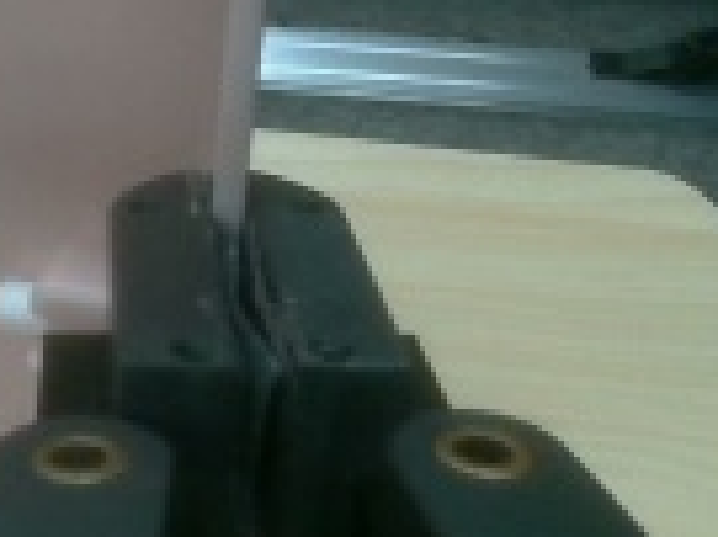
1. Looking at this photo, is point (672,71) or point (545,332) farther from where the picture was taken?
point (672,71)
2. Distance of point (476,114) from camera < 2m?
Yes.
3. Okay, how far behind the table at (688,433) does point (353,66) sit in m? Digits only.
0.864
